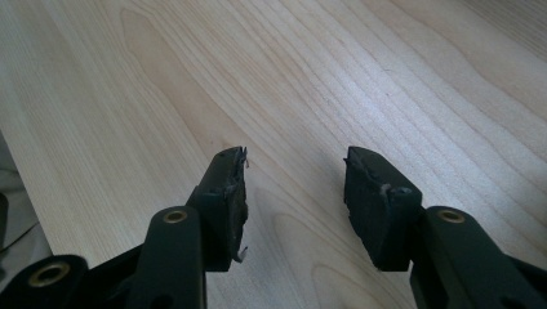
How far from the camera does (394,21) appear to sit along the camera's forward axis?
13.6 centimetres

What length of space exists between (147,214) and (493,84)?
0.181m

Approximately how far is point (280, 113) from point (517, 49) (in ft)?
0.350

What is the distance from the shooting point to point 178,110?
16.3 cm

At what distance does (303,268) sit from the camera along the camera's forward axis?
128 millimetres

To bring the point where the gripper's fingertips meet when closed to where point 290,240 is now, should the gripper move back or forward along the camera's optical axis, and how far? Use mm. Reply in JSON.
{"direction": "forward", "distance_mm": 19}

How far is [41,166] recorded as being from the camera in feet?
0.617

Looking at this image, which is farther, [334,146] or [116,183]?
[116,183]

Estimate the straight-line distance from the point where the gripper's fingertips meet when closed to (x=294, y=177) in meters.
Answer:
0.025

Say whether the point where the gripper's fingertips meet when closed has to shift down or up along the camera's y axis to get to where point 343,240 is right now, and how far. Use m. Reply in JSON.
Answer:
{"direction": "down", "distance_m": 0.032}

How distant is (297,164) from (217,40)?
8.8 cm

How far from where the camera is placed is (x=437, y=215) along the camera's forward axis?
68mm

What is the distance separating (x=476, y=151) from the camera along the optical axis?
0.117 m

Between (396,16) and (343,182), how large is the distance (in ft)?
0.282

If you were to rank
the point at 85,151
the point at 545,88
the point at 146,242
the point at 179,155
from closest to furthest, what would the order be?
the point at 146,242 → the point at 545,88 → the point at 179,155 → the point at 85,151

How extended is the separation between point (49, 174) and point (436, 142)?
0.752 feet

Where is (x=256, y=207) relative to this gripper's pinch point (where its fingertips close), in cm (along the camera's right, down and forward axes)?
(-1.7, 2.0, 2.7)

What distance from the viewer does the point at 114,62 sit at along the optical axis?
0.185 meters

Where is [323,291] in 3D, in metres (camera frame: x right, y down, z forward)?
(0.022, 0.061, 0.124)

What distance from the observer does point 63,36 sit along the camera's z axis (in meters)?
0.204

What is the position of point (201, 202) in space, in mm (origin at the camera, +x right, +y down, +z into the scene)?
(-19, 13, 73)

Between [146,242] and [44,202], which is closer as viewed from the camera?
[146,242]

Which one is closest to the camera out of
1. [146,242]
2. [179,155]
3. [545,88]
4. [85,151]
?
[146,242]

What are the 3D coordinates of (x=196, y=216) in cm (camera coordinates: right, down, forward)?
(-1.9, 1.6, 7.0)

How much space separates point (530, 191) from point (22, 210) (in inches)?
12.33

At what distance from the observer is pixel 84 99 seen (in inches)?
7.36

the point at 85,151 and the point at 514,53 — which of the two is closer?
the point at 514,53
